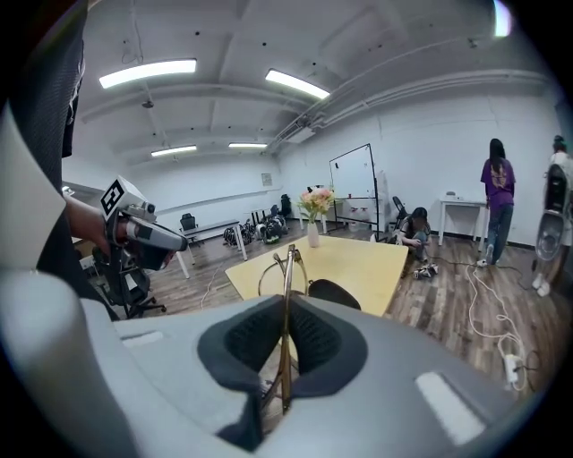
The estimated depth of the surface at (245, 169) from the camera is 5.194 meters.
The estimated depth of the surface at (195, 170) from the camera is 4.198 meters.
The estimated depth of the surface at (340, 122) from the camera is 3.020 meters.
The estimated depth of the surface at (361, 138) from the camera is 2.721 meters.
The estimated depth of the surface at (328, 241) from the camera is 0.770 meters.
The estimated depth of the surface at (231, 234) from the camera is 3.672 meters.
